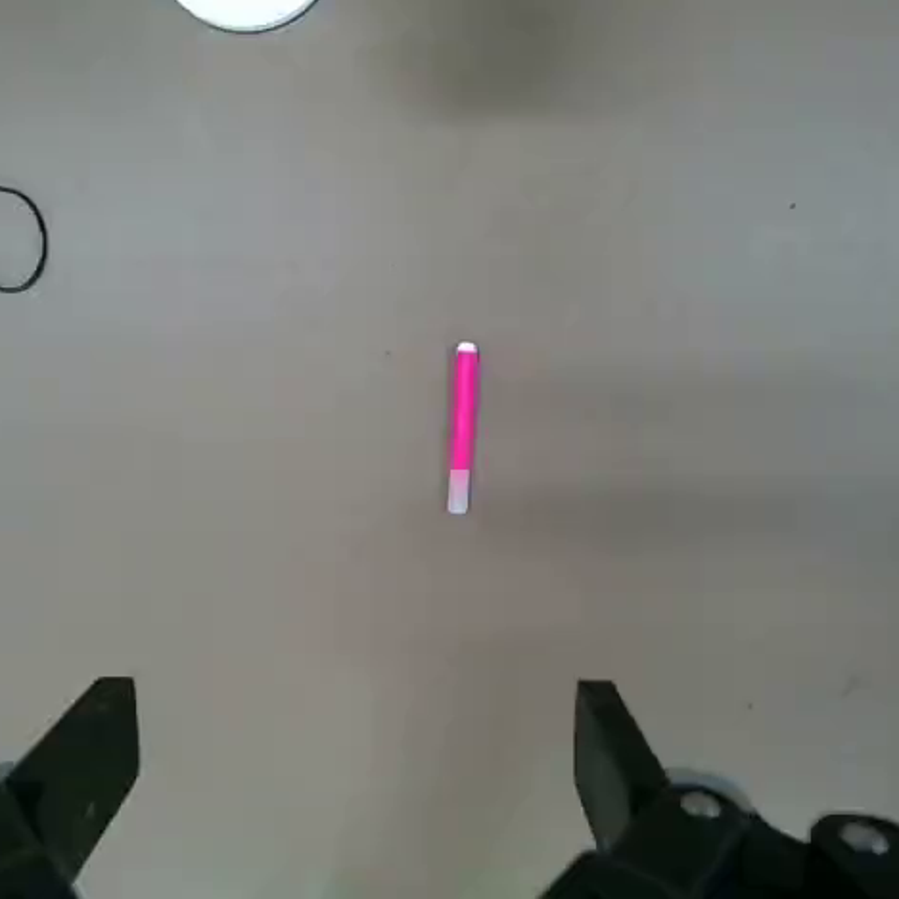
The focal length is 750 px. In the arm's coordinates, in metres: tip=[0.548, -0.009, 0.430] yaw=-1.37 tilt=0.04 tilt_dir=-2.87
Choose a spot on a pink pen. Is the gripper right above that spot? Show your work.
Pink pen: at (466, 353)
Where the gripper would land: (397, 423)
Gap right in the image ≈ 0.053 m
Gap up in the image ≈ 0.056 m
Image right, in the arm's axes = (cos(yaw), sin(yaw)) = (cos(-1.37), sin(-1.37)) = (0.199, -0.980)
Image up, in the arm's axes = (-sin(yaw), cos(yaw)) = (0.980, 0.199)
Move = gap right × image right + gap up × image up = 0.053 × (0.199, -0.980) + 0.056 × (0.980, 0.199) = (0.065, -0.041) m
New position = tip + move = (0.548, -0.009) + (0.065, -0.041) = (0.613, -0.050) m
Length of the move = √(0.065² + (-0.041)²) = 0.077 m
Lined up (within 0.02 m)? 0.077 ≥ 0.02, so no
